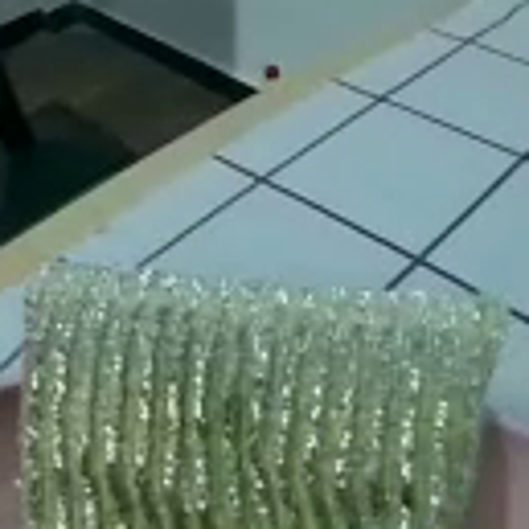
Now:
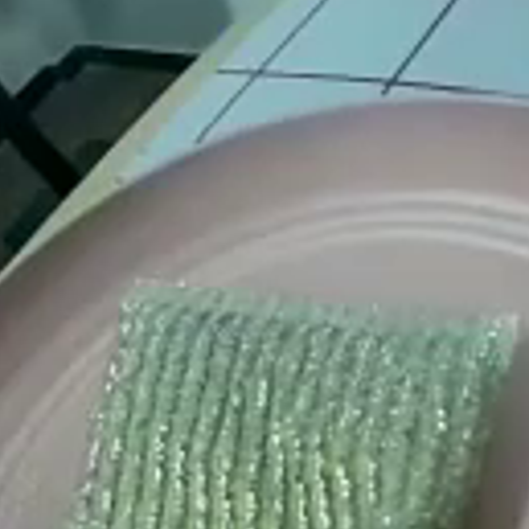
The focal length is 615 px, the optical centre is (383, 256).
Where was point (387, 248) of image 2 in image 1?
hidden
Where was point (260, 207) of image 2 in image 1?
hidden
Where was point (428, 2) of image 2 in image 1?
[478, 164]
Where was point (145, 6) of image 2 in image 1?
out of view
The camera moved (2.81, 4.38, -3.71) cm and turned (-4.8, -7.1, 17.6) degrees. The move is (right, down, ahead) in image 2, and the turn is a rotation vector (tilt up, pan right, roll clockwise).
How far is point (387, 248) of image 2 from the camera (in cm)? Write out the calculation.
In image 1: hidden, so can't triangulate
Estimated depth: about 16.3 cm
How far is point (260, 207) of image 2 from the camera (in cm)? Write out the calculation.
In image 1: hidden, so can't triangulate
Estimated depth: about 17.4 cm
